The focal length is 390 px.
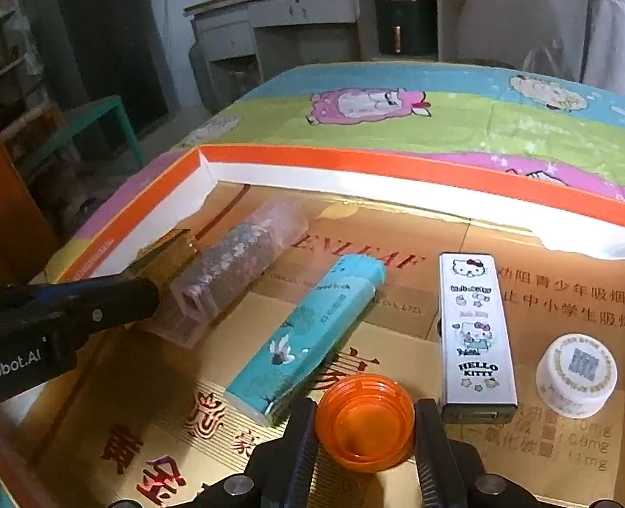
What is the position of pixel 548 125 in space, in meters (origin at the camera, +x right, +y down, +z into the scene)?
(0.196, -0.118, 0.281)

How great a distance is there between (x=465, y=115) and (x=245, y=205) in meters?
0.200

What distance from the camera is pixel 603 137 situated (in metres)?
0.263

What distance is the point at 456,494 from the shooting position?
65mm

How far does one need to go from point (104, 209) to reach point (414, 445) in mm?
302

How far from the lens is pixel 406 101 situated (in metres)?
0.348

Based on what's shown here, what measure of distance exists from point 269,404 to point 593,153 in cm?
29.0

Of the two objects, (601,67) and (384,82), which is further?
(601,67)

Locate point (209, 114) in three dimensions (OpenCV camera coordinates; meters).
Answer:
(-0.676, -0.902, 2.375)

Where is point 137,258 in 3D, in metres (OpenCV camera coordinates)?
(-0.111, 0.000, 0.231)

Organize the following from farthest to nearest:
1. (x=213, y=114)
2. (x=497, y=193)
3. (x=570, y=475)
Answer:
(x=213, y=114), (x=497, y=193), (x=570, y=475)

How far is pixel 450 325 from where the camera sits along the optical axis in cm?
13.3

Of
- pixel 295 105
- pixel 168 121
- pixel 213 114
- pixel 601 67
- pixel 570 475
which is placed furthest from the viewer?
pixel 168 121

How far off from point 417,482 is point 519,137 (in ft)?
0.860

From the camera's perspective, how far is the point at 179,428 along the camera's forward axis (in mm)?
140

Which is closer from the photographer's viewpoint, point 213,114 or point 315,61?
point 315,61

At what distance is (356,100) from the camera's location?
0.370 meters

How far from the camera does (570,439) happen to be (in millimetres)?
101

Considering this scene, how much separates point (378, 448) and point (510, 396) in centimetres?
4.5

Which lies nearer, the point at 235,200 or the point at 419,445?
the point at 419,445

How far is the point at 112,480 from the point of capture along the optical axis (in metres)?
0.128

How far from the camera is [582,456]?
0.313 feet

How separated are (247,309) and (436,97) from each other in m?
0.288
